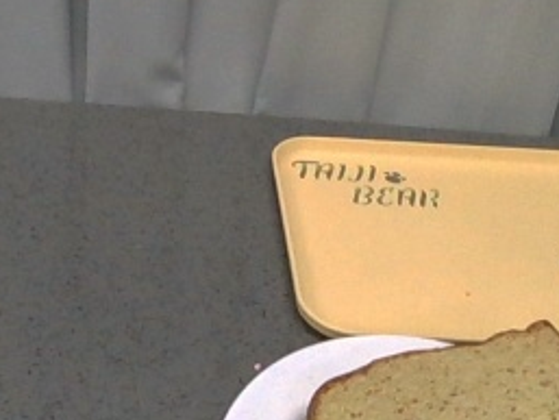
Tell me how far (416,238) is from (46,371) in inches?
11.03

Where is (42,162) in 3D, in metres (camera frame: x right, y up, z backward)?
(-0.180, 0.036, -0.644)

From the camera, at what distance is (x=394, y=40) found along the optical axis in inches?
28.44

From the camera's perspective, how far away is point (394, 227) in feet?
2.08

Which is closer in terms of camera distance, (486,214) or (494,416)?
(494,416)

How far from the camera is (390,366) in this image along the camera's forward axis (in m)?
0.42

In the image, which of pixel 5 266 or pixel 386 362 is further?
pixel 5 266

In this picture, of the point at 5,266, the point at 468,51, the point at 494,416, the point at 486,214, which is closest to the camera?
the point at 494,416

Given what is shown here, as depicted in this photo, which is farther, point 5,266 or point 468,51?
point 468,51

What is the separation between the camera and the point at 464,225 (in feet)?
2.12

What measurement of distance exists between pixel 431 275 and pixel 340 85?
8.54 inches

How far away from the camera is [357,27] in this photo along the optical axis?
708mm

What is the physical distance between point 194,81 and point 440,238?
0.25 metres

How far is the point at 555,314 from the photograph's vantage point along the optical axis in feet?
1.88

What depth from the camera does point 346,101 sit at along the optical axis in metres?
0.75

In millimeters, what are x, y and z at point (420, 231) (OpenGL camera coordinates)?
(98, -15, -632)

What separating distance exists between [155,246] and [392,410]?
0.23 metres

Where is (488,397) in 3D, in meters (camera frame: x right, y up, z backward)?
(0.092, -0.084, -0.404)

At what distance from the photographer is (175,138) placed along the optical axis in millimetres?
703

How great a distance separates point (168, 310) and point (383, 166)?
0.25 meters

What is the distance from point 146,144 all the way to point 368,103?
0.20m

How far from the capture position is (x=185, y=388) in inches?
18.61

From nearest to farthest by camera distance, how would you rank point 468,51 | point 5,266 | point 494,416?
point 494,416 < point 5,266 < point 468,51
